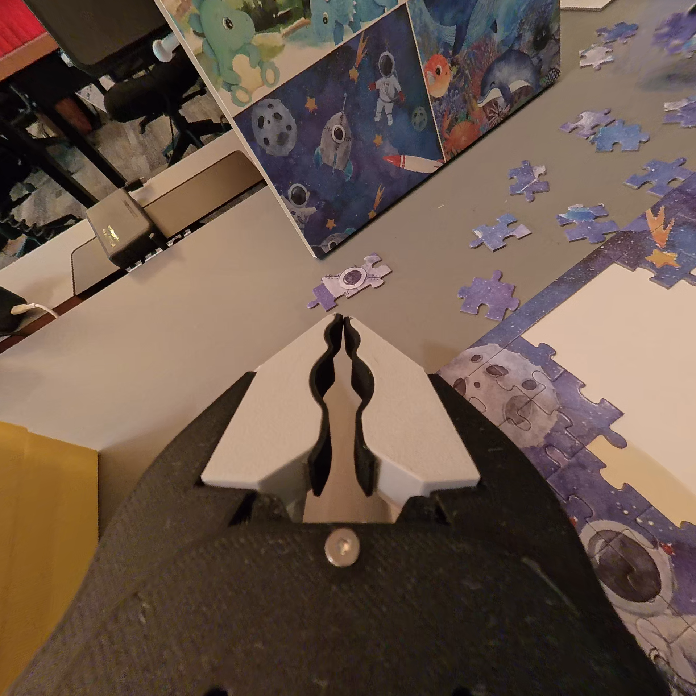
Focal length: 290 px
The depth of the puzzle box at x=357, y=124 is 0.224 meters.
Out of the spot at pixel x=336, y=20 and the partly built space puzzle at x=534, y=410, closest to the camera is the partly built space puzzle at x=534, y=410.
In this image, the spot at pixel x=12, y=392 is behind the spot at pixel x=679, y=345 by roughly 0.120 meters.
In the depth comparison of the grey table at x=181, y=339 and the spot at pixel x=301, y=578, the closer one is the spot at pixel x=301, y=578.
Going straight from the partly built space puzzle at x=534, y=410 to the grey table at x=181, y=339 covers 0.271 meters.
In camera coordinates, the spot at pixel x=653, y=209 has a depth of 0.199 meters.
